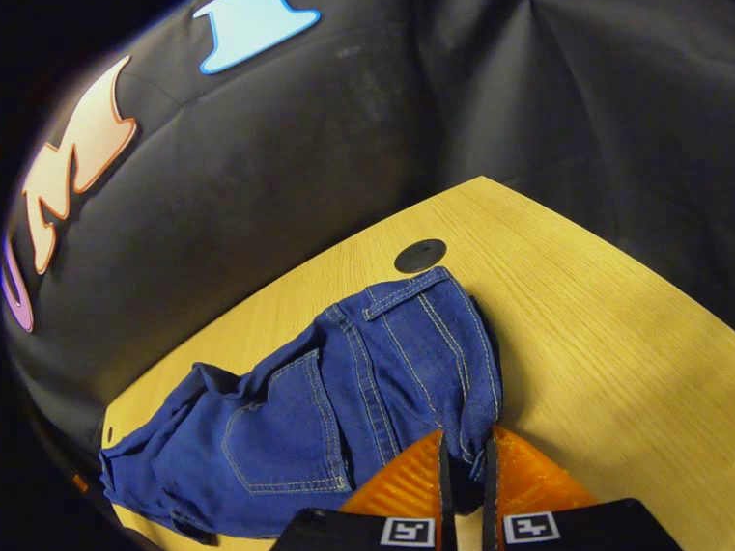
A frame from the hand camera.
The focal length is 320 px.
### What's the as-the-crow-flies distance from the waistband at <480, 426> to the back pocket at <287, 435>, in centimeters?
13.5

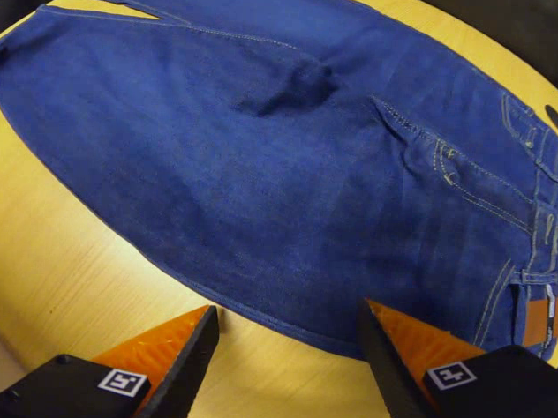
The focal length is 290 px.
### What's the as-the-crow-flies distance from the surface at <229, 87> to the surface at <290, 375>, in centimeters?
22.6

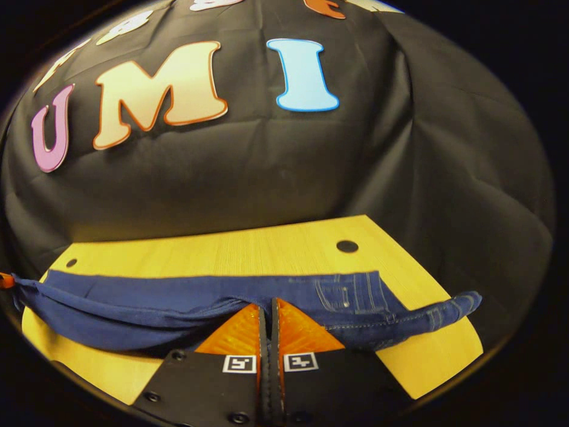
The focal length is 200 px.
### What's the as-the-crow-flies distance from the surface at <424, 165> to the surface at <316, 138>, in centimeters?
48.7

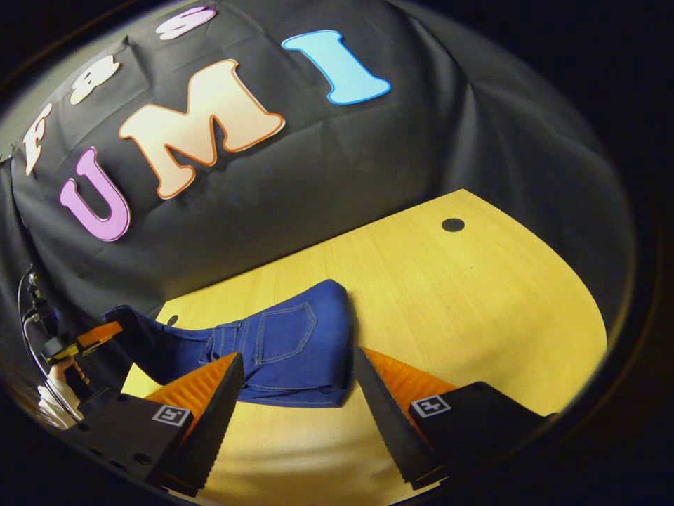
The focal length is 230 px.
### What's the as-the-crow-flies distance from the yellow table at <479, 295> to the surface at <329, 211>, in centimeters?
42.4

